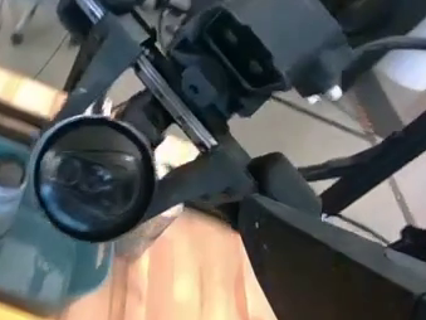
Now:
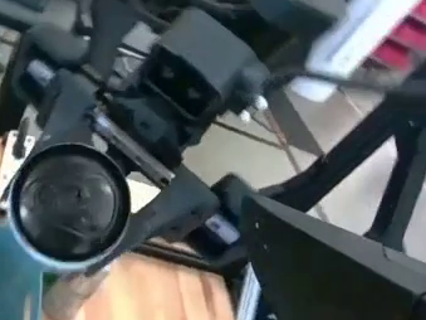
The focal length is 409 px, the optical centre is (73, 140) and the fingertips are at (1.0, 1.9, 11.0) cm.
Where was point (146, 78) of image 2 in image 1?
[205, 34]
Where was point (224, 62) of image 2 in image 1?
[299, 41]
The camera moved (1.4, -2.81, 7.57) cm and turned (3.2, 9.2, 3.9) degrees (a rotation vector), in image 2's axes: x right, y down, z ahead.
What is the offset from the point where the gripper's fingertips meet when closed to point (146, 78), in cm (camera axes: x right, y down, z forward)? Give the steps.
Match in image 1: (205, 34)
Lens distortion: too large to triangulate
Estimated depth ≈ 24.4 cm
Right of the camera = (x - centre x) * depth / focal length = (146 - 73) * 24.4 / 409 = 4.4 cm
Down from the camera = (y - centre y) * depth / focal length = (78 - 140) * 24.4 / 409 = -3.7 cm
From the fingertips = (right, down, depth) - fingertips = (4.4, -3.7, 24.4) - (1.0, 1.9, 11.0) = (3.4, -5.6, 13.4) cm
Between the fingers? no
